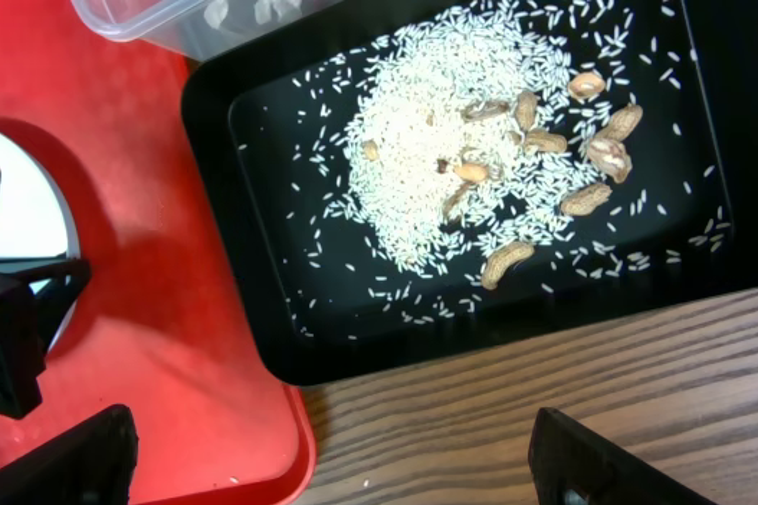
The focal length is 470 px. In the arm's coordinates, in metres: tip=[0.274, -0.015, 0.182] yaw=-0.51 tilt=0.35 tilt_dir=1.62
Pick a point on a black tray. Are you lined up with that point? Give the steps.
Black tray: at (731, 107)
Where the gripper would land: (395, 276)
Gap right in the picture ≈ 0.160 m
Gap up in the picture ≈ 0.091 m
Picture right, in the arm's axes = (cos(yaw), sin(yaw)) = (cos(-0.51), sin(-0.51)) = (0.873, -0.488)
Picture up, in the arm's axes = (-sin(yaw), cos(yaw)) = (0.488, 0.873)
Move = gap right * picture right + gap up * picture up = 0.160 * (0.873, -0.488) + 0.091 * (0.488, 0.873) = (0.184, 0.001) m
Target = tip + move = (0.274, -0.015) + (0.184, 0.001) = (0.458, -0.014) m
Length of the move = sqrt(0.184^2 + 0.001^2) = 0.184 m
Lined up (within 0.02 m)? 0.184 >= 0.02, so no
